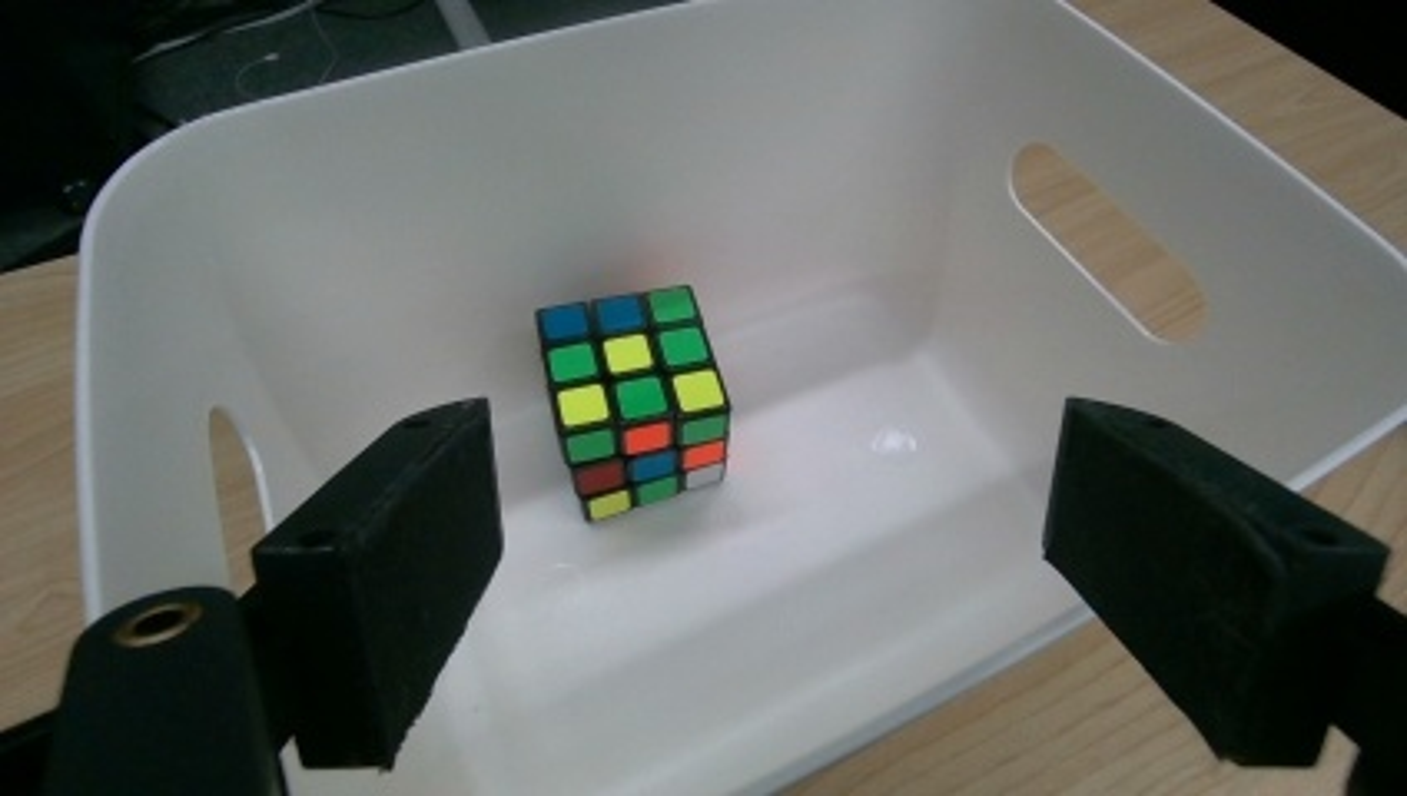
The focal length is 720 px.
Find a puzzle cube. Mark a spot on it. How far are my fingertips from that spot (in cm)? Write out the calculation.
Where the fingertips would meet: pixel (765, 446), depth ~ 11.4 cm
Puzzle cube: pixel (638, 389), depth ~ 23.2 cm
Forward = object depth - fingertip depth = 23.2 - 11.4 = 11.8 cm
Right of the fingertips ~ -3.1 cm
Down from the fingertips ~ -1.0 cm
Total distance = sqrt(forward**2 + right**2 + down**2) = sqrt(11.8**2 + (-3.1)**2 + (-1.0)**2) = 12.2 cm
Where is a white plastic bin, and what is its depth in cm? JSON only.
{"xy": [754, 150], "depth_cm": 24.7}
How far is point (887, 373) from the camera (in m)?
0.313
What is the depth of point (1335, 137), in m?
0.429
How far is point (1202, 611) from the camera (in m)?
0.070
